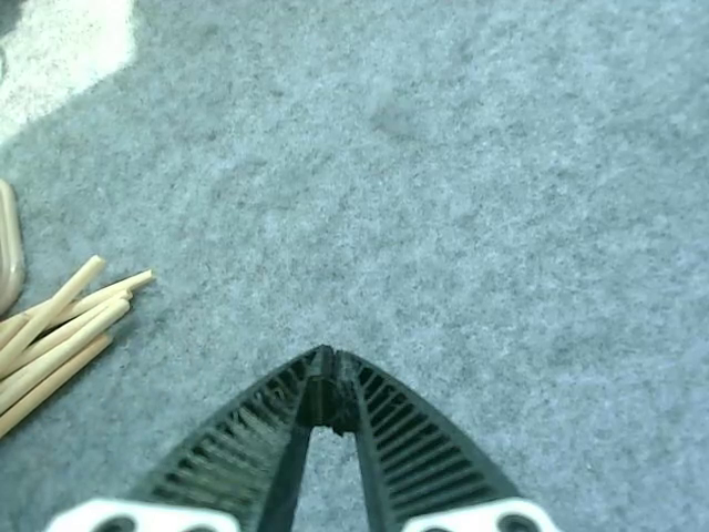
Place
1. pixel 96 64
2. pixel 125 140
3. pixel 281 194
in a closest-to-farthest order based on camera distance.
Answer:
pixel 281 194, pixel 125 140, pixel 96 64

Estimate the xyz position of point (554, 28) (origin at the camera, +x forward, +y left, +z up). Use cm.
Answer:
(19.0, -7.1, 9.0)

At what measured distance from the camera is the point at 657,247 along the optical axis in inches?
6.08

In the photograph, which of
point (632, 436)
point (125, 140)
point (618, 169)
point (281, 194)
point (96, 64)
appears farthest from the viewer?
point (96, 64)

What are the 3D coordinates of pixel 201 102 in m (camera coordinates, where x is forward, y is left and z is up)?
(0.220, 0.073, 0.072)

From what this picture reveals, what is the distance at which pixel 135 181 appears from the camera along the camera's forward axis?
0.214 meters

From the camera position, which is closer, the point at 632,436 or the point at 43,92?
the point at 632,436

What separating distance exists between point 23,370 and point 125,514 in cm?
14.3

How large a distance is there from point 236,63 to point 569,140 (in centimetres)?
14.5

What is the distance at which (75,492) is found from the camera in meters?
0.172

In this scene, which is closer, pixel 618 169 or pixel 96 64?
pixel 618 169

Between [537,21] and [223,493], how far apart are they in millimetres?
194

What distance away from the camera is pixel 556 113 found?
178 millimetres

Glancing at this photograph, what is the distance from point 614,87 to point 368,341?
12.4 centimetres

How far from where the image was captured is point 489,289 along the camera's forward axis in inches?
6.38

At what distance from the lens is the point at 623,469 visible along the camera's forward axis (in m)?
0.137

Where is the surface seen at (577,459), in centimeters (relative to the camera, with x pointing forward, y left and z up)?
(14.0, -5.9, -5.4)

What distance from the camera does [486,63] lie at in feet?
0.630

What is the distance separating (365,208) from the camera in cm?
18.3

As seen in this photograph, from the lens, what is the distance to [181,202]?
0.204 meters

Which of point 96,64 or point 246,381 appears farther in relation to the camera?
point 96,64

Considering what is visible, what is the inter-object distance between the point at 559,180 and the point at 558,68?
46 millimetres

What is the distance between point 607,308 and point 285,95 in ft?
0.487
